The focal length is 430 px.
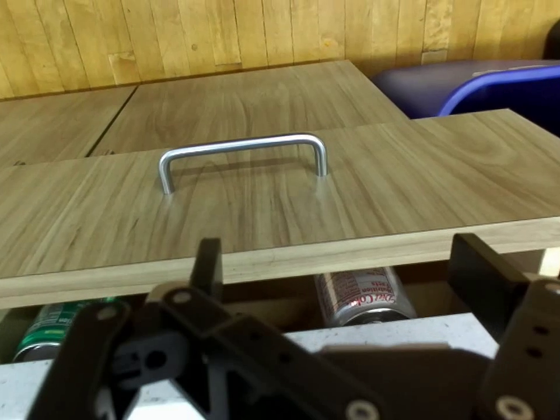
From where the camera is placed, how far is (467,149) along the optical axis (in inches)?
11.38

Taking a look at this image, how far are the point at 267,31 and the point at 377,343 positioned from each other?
0.831 m

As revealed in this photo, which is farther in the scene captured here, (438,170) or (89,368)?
(438,170)

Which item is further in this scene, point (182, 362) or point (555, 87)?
point (555, 87)

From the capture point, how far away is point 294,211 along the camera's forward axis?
23.8 cm

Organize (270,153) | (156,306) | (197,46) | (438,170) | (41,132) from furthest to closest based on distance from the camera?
(197,46) > (41,132) > (270,153) > (438,170) > (156,306)

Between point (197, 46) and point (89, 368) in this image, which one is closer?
point (89, 368)

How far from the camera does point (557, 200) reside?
233 mm

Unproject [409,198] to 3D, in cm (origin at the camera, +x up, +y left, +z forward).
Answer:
(0.7, -7.2, 24.2)

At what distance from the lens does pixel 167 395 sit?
0.669 feet

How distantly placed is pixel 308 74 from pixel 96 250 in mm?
671

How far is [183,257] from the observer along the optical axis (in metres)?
0.211

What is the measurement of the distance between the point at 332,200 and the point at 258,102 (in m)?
0.481

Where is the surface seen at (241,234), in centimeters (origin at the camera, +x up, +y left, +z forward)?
(-1.3, 2.0, 22.3)

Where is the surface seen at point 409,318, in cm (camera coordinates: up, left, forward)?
(-6.3, -7.4, 25.2)

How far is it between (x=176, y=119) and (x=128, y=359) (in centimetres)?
59.5

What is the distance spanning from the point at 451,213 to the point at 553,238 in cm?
5.3

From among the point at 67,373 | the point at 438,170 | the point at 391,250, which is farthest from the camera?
the point at 438,170

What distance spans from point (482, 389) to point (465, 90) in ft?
1.646

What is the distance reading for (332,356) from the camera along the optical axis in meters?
0.095

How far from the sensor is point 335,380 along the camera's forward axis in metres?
0.078

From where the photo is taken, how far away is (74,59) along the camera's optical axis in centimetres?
90.8

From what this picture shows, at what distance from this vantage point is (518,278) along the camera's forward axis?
131mm
